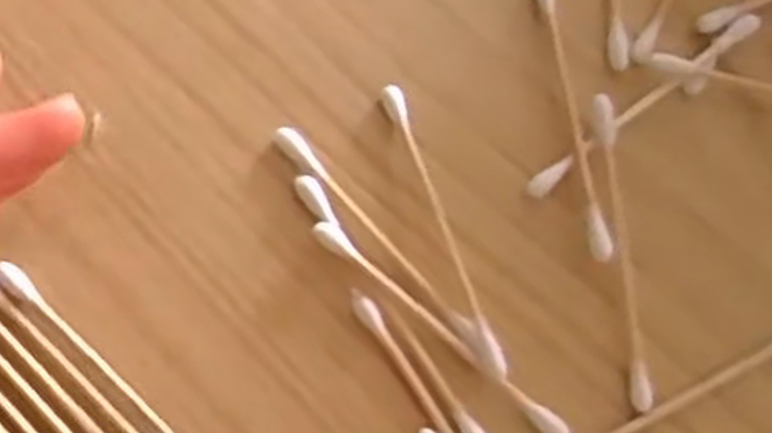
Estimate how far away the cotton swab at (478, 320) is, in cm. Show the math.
Edges: (388, 84), (498, 378)
True size: about 7.2 cm
Size in the image = sqrt((498 - 388)^2 + (378 - 84)^2) = 314 px
Focal length: about 1180 px
Distance from the camera = focal length * true size / size in the image = 1180 * 7.2 / 314 = 27.1 cm
